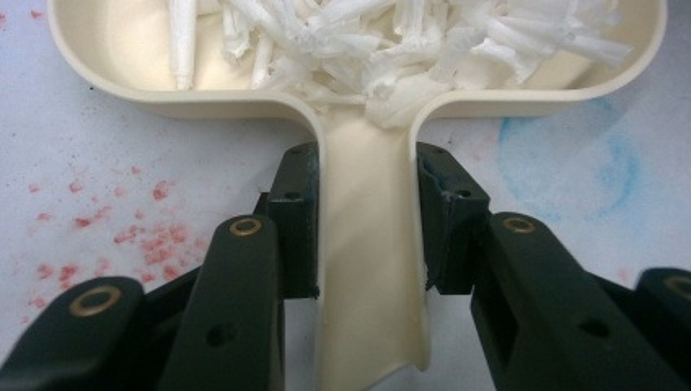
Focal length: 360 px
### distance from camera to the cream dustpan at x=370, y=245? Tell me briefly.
The camera is 0.101 m from the cream dustpan at x=370, y=245.

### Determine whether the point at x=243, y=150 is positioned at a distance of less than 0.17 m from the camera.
yes

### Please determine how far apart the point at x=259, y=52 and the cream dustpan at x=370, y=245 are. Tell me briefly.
I get 0.064 m.

